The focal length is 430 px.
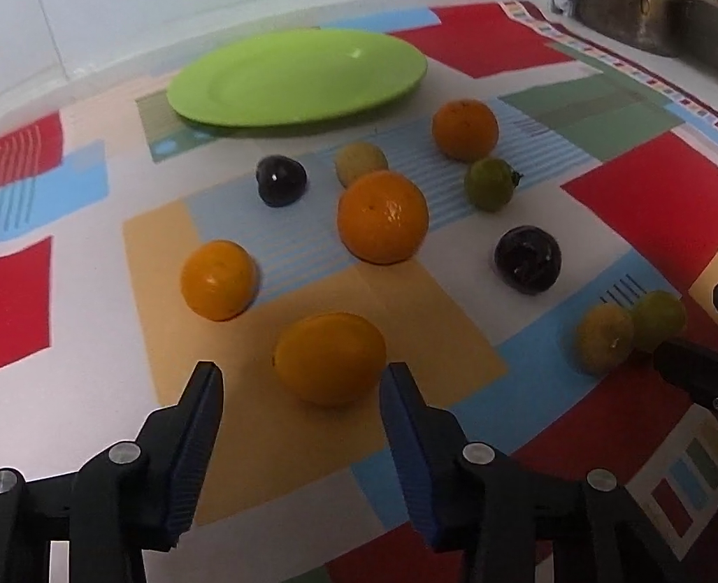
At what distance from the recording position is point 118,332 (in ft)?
0.57

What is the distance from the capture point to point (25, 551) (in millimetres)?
48

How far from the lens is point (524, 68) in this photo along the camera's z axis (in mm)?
361

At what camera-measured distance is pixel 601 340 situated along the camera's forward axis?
14.3 cm

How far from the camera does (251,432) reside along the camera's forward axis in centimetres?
14.5

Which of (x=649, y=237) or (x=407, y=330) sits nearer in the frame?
(x=407, y=330)

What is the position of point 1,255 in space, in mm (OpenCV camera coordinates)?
(-231, -20, 207)

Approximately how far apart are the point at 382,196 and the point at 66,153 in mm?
293

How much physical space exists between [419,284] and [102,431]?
148mm

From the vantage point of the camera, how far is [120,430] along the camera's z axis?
14.2 cm

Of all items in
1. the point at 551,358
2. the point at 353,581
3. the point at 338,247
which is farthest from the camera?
the point at 338,247

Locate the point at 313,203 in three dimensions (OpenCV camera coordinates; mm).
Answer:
(-24, -48, 228)

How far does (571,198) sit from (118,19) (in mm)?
424

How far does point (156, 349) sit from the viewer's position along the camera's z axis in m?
0.17

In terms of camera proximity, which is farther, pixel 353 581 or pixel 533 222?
pixel 533 222

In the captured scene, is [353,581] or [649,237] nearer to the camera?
[353,581]

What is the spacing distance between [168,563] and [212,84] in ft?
1.15

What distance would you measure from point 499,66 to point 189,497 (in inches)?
16.74

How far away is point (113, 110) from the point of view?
1.073ft

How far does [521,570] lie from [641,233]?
0.22m

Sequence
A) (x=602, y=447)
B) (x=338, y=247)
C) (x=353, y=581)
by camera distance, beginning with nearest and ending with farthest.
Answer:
1. (x=353, y=581)
2. (x=602, y=447)
3. (x=338, y=247)

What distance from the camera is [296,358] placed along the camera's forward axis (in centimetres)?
13.9

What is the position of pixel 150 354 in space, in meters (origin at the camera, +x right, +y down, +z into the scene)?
(-0.088, 0.028, 0.166)
